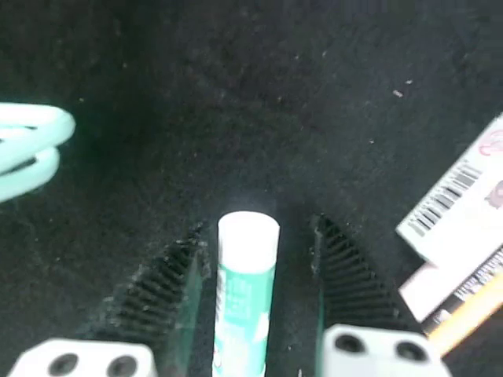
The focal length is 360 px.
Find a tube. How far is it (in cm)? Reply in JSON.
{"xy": [247, 267], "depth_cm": 11.3}
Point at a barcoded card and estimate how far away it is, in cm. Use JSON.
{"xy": [460, 228], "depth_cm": 12.3}
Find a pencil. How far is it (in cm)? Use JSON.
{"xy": [464, 317], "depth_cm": 13.6}
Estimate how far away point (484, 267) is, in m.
0.129
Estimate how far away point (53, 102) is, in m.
0.114
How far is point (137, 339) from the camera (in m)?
0.082
